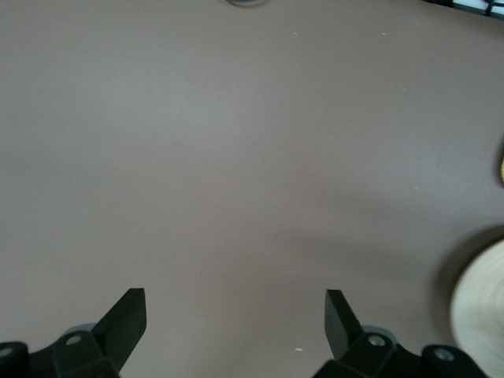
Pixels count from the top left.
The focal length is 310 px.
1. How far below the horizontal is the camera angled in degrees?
82
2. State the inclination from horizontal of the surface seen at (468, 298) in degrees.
13
